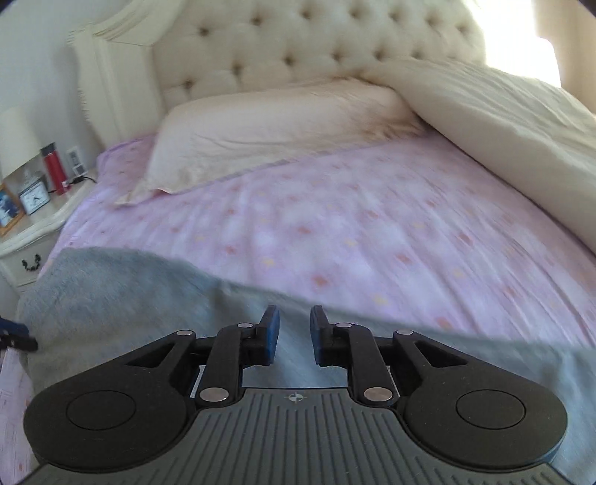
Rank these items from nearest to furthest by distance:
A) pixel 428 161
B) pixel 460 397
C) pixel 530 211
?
pixel 460 397
pixel 530 211
pixel 428 161

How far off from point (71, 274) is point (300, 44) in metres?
0.831

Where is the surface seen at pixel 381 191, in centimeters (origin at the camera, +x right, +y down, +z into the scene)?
(11.5, -8.4, 36.7)

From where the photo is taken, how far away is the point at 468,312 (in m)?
0.200

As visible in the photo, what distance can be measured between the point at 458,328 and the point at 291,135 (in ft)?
1.528

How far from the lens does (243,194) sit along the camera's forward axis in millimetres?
415

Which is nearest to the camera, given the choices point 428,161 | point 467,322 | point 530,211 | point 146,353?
point 146,353

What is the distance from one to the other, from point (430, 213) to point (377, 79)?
1.610 ft

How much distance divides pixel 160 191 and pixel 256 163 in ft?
0.648

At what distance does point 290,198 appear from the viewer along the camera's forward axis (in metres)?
0.379

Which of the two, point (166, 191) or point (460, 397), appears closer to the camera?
point (460, 397)

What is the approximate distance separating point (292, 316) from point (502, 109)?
0.586m

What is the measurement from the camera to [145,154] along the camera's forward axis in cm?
71.3

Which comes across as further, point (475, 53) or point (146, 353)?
point (475, 53)

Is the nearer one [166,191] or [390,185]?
[390,185]

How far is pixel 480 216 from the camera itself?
29.3 cm

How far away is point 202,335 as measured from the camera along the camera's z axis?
20.7 cm

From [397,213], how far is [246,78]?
0.681 meters

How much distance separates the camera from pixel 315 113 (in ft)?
1.694

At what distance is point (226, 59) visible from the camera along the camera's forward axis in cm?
66.6

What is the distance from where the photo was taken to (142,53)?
0.604 m

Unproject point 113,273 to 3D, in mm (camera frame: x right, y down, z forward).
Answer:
(-205, 23, 259)

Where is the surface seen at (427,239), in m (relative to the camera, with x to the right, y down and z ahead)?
(0.138, -0.013, 0.276)
